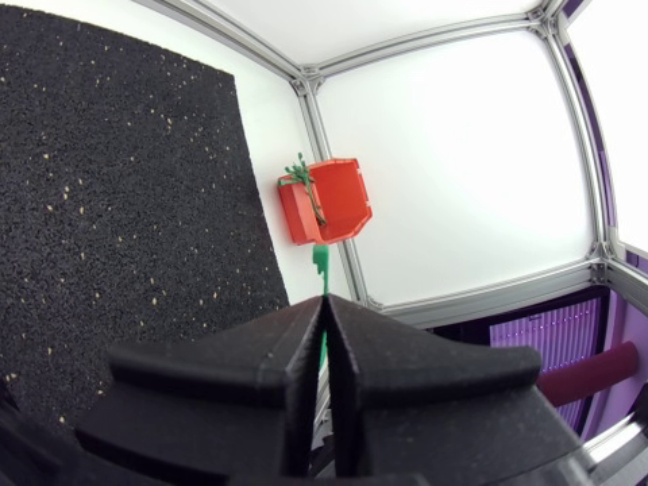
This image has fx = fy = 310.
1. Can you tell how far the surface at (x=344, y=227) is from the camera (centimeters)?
63.0 centimeters
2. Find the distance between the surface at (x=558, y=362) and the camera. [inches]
86.8 inches
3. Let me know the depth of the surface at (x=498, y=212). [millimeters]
722 millimeters
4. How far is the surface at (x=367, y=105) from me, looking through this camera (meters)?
0.768 meters
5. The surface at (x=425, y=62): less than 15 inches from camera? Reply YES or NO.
NO
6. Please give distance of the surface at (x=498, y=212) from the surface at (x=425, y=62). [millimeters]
450 millimeters
